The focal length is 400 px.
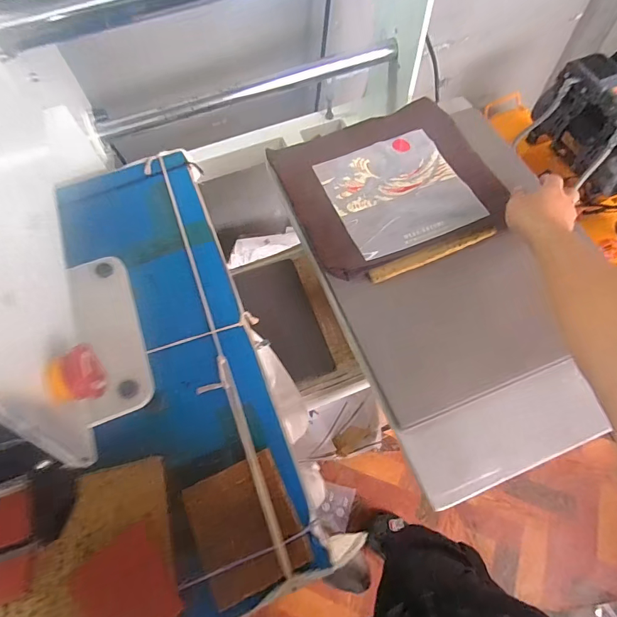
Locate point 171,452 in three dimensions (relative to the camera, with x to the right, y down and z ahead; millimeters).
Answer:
(-149, 156, 440)

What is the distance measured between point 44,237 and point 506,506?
145.7 centimetres

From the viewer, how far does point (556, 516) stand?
4.155 feet

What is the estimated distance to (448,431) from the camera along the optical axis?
50.8cm

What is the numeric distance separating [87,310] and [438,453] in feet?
1.441

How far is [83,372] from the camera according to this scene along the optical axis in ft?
0.860

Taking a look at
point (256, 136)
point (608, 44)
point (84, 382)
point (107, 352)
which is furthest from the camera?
point (608, 44)

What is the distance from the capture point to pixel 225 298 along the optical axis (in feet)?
1.719

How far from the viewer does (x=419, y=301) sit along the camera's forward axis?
1.931ft

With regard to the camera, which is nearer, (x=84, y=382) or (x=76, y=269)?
(x=84, y=382)

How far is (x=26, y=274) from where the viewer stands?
0.285m

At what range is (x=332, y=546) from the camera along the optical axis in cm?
39.8

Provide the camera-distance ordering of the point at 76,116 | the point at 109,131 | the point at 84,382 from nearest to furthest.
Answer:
the point at 84,382, the point at 76,116, the point at 109,131

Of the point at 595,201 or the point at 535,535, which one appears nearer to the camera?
the point at 595,201

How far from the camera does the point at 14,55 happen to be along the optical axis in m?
0.406

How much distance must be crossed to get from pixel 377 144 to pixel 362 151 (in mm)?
30

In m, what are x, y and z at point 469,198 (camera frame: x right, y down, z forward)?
(0.244, -0.168, 0.616)

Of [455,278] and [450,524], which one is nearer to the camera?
[455,278]

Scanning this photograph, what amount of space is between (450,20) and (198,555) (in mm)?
1316

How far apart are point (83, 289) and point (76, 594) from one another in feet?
0.972

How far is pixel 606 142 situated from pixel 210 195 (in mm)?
1018

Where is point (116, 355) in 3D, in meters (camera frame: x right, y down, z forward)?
(-0.199, 0.049, 0.420)

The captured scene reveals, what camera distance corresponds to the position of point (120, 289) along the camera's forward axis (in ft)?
1.531
